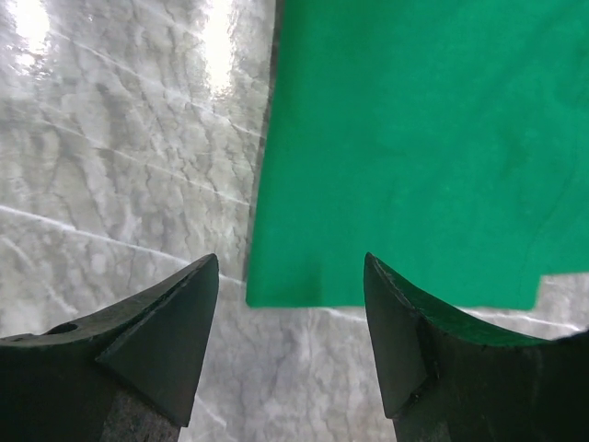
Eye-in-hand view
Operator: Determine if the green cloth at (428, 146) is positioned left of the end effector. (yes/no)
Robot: No
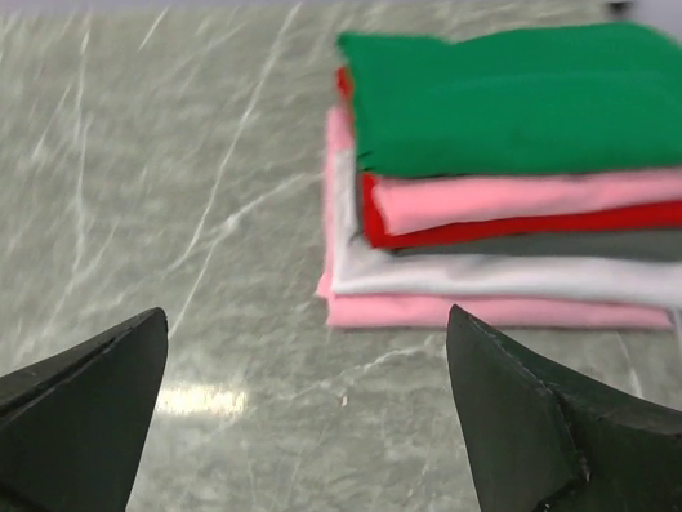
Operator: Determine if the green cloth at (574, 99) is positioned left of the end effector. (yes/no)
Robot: No
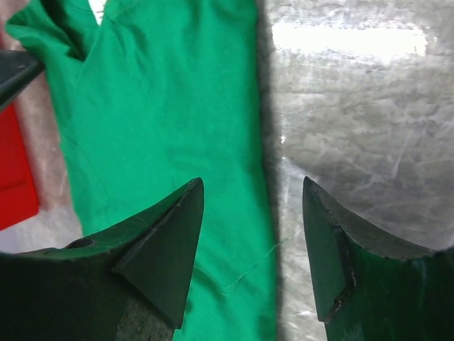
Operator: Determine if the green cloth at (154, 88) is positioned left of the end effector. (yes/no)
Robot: Yes
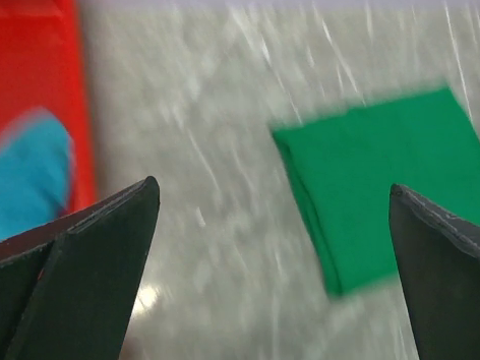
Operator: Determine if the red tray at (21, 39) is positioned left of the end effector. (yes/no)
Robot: Yes
